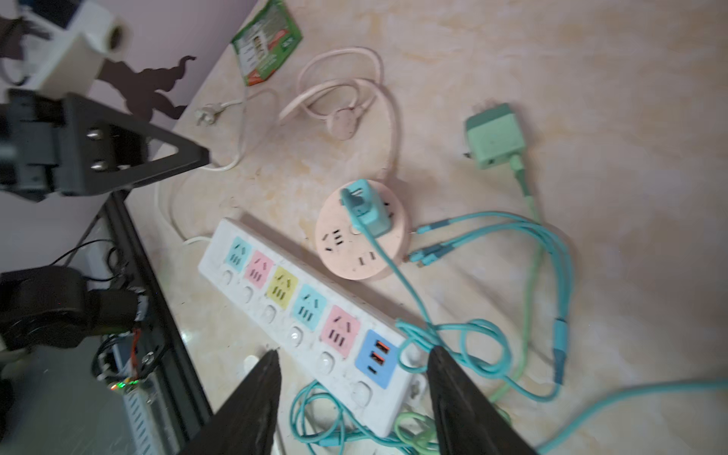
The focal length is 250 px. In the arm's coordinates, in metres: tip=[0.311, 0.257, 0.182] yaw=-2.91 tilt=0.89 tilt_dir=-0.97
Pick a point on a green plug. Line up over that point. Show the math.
Green plug: at (496, 141)
Going straight down, the gripper lands at: (409, 338)
Error right in the image ~ 0.086 m
Error up in the image ~ 0.153 m
Image right, in the arm's axes = (cos(yaw), sin(yaw)) = (cos(-2.91), sin(-2.91)) = (-0.973, -0.230)
Image up, in the arm's axes = (-sin(yaw), cos(yaw)) = (0.230, -0.973)
Move = error right * image right + error up * image up = 0.086 * (-0.973, -0.230) + 0.153 * (0.230, -0.973) = (-0.048, -0.169) m
Goal = tip + move = (0.311, 0.257) + (-0.048, -0.169) = (0.263, 0.088) m
Length of the move = sqrt((-0.048)**2 + (-0.169)**2) = 0.176 m
Lined up to begin with (within 0.02 m)? 0.176 >= 0.02, so no
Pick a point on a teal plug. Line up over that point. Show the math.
Teal plug: at (365, 203)
Going straight down, the gripper lands at: (409, 338)
Error right in the image ~ -0.027 m
Error up in the image ~ 0.099 m
Image right, in the arm's axes = (cos(yaw), sin(yaw)) = (cos(-2.91), sin(-2.91)) = (-0.973, -0.230)
Image up, in the arm's axes = (-sin(yaw), cos(yaw)) = (0.230, -0.973)
Move = error right * image right + error up * image up = -0.027 * (-0.973, -0.230) + 0.099 * (0.230, -0.973) = (0.049, -0.090) m
Goal = tip + move = (0.311, 0.257) + (0.049, -0.090) = (0.360, 0.167) m
Length of the move = sqrt(0.049**2 + (-0.090)**2) = 0.102 m
Lined up to begin with (within 0.02 m)? 0.102 >= 0.02, so no
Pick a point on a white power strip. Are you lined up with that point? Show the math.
White power strip: at (342, 340)
Going straight down, the gripper lands at: (409, 338)
Error right in the image ~ -0.071 m
Error up in the image ~ -0.006 m
Image right, in the arm's axes = (cos(yaw), sin(yaw)) = (cos(-2.91), sin(-2.91)) = (-0.973, -0.230)
Image up, in the arm's axes = (-sin(yaw), cos(yaw)) = (0.230, -0.973)
Move = error right * image right + error up * image up = -0.071 * (-0.973, -0.230) + (-0.006) * (0.230, -0.973) = (0.068, 0.022) m
Goal = tip + move = (0.311, 0.257) + (0.068, 0.022) = (0.379, 0.279) m
Length of the move = sqrt(0.068**2 + 0.022**2) = 0.071 m
Lined up (within 0.02 m)? 0.071 >= 0.02, so no
